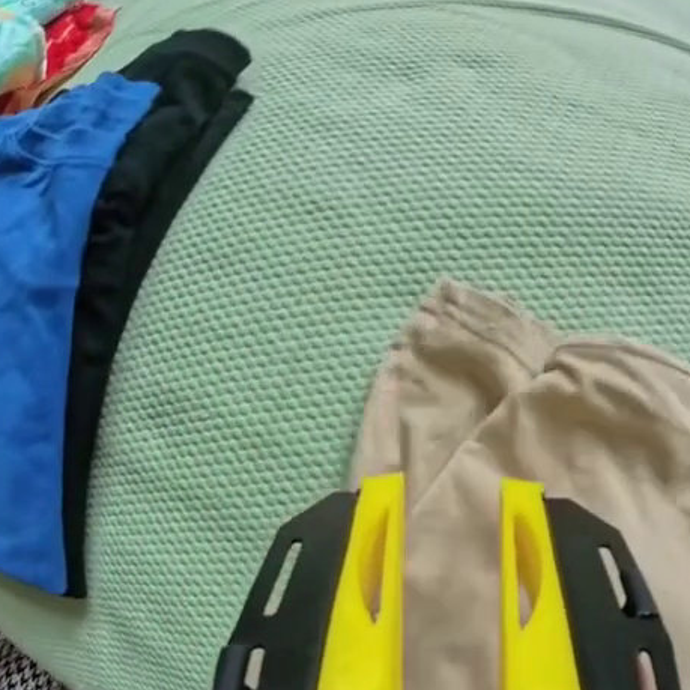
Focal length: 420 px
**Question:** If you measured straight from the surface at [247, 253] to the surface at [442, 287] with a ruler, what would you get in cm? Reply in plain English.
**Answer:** A straight line from the surface at [247, 253] to the surface at [442, 287] would be 12.3 centimeters long.

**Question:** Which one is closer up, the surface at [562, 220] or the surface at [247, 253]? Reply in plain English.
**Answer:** In the comparison between the surface at [562, 220] and the surface at [247, 253], the closer to the camera is the surface at [562, 220].

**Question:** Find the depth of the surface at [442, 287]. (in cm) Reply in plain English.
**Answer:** The surface at [442, 287] is at a depth of 23.9 centimeters.

